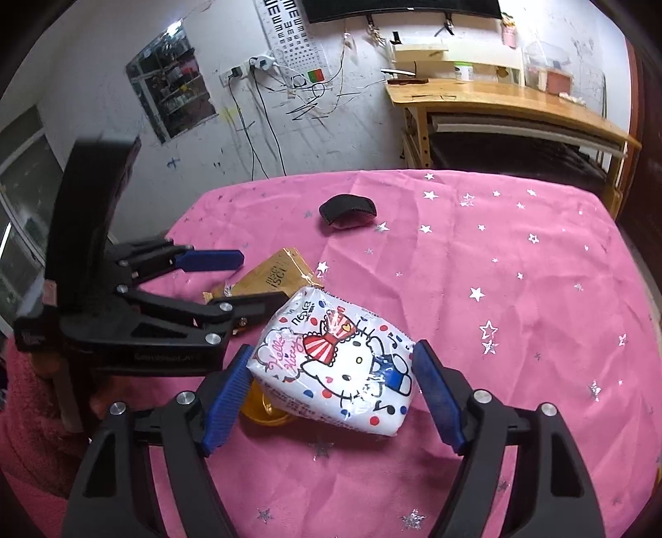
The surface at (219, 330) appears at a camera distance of 11 centimeters.
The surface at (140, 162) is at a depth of 146 centimeters.
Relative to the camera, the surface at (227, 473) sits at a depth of 11 centimeters.
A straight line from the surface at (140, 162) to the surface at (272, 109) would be 127 centimeters long.
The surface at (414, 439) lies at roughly 10 centimeters from the camera.
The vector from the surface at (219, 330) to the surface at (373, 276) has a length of 11 centimeters.
